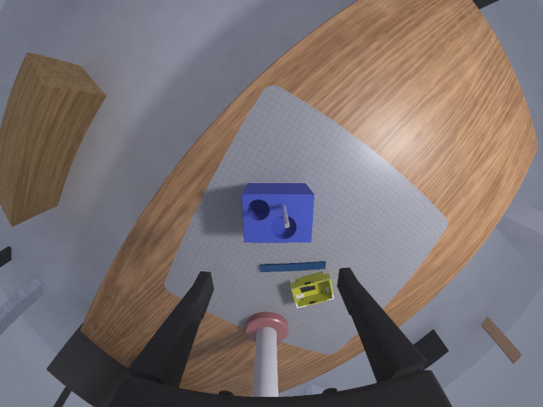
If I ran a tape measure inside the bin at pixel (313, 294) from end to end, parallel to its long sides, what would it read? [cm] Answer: 6.4 centimeters
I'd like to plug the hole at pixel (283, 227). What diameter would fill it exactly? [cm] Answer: 3.2 centimeters
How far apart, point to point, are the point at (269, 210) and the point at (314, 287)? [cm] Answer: 19.7 centimeters
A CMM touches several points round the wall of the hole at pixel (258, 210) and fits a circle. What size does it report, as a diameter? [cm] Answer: 2.7 centimeters
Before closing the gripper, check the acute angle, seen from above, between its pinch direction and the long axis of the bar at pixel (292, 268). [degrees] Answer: 0 degrees
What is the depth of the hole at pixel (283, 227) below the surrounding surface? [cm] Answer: 1.3 centimeters
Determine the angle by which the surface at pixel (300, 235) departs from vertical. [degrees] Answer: 90 degrees
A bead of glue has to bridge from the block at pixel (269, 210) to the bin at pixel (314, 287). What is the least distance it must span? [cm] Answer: 10.1 centimeters
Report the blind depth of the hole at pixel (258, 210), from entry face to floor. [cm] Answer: 2.5 centimeters
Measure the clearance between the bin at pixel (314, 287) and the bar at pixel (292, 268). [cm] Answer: 0.7 centimeters
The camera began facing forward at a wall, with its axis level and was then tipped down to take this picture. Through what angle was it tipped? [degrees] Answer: 74 degrees
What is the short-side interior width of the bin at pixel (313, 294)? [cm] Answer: 4.5 centimeters
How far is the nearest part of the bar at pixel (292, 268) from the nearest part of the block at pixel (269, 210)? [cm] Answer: 7.4 centimeters
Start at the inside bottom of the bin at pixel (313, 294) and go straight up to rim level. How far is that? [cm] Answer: 2.4 centimeters
